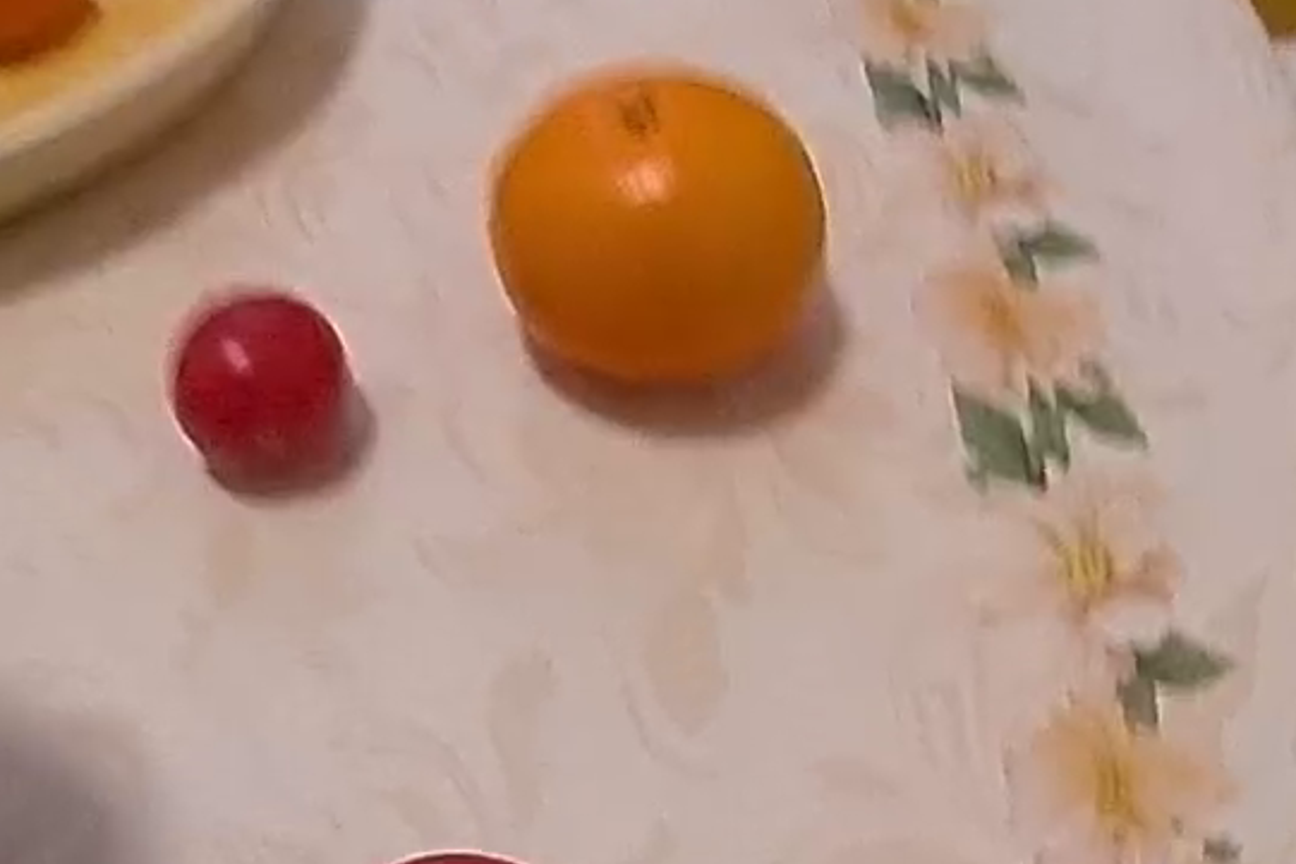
Question: If every pixel's x is replaced by image width minus x, does the large round orange at x=655, y=226 then sit to the left or right of the small round red cherry tomato at x=259, y=376?
Answer: Left

Question: From which side should air be blown at the small round red cherry tomato at x=259, y=376 to move it away from the photo's middle, left or right?
Answer: Right

Question: Would swinging the camera left bring the cream oval ceramic dish at x=207, y=46 closer to the middle of the image?
Answer: Yes

